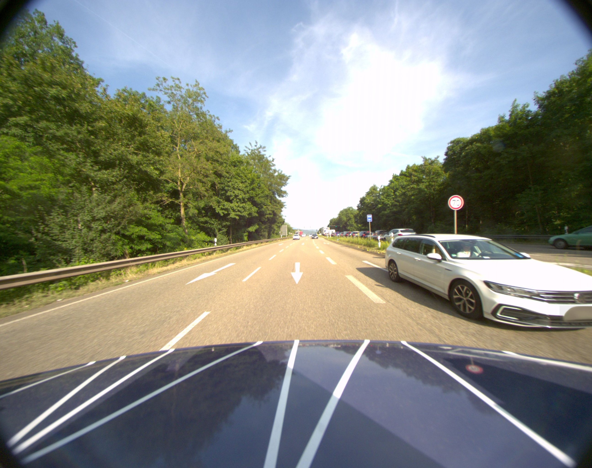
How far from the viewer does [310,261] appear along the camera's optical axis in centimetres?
1226

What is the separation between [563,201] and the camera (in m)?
16.1

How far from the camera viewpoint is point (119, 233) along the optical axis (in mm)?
9678

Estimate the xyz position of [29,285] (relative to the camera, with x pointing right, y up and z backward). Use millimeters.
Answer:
(-6658, -1228, -5162)

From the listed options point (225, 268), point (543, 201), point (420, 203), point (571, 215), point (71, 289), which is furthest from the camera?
point (420, 203)

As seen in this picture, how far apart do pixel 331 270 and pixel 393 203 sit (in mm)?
51604

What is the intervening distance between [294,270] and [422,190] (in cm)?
3634

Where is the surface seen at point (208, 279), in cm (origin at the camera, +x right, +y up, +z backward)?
(-345, -169, -811)

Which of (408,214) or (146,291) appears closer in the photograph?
(146,291)

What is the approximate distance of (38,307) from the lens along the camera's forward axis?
5147mm

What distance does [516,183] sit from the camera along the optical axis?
2046 cm

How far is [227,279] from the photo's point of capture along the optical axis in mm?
8047

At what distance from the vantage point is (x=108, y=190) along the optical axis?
29.9 ft

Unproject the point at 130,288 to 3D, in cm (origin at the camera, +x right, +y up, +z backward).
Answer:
(-568, -176, -709)

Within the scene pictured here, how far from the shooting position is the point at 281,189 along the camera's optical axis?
3971 centimetres

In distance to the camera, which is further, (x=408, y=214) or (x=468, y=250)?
(x=408, y=214)

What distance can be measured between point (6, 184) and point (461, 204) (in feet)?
76.0

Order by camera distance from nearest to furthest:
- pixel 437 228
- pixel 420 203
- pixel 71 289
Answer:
pixel 71 289, pixel 437 228, pixel 420 203

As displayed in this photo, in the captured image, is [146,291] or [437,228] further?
[437,228]

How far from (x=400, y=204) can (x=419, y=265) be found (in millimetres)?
49252

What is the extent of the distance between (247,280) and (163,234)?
75.9 feet

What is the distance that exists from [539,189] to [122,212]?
29405 mm

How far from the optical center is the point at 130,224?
10.1m
